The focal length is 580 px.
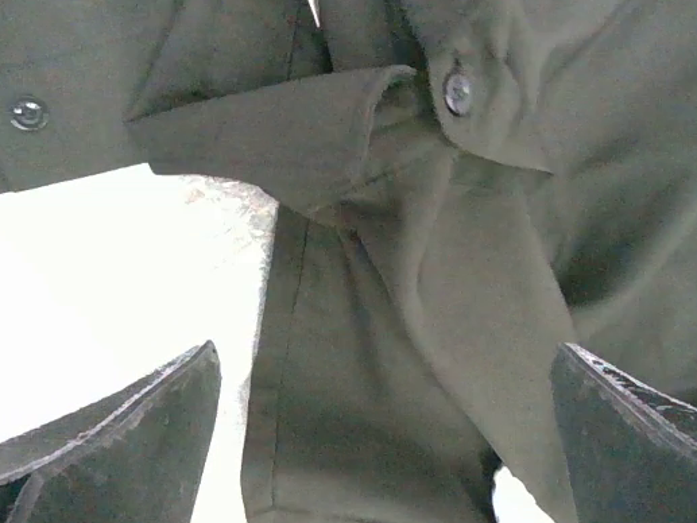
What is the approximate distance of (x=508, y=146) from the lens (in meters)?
0.227

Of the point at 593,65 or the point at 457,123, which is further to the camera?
the point at 593,65

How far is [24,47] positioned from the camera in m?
0.224

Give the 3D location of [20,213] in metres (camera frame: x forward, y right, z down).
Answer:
(0.234, -0.125, -0.018)

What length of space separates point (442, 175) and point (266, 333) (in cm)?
10.0

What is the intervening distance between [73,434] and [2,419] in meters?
0.182

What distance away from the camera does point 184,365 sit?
5.00 inches

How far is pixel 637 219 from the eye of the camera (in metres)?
0.260

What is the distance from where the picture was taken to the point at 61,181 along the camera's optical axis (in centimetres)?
23.4

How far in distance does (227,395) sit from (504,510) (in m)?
0.131

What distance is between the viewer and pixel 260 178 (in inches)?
8.49

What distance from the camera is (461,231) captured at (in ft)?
0.764

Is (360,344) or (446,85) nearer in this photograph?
(446,85)

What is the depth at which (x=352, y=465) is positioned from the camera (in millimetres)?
239

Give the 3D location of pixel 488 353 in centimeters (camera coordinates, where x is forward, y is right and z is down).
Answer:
(24.1, 5.9, 3.9)

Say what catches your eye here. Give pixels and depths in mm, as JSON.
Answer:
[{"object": "cloth", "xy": [405, 271], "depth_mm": 226}, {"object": "brooch", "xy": [522, 516], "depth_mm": 244}]

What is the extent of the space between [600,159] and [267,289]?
16.4 cm
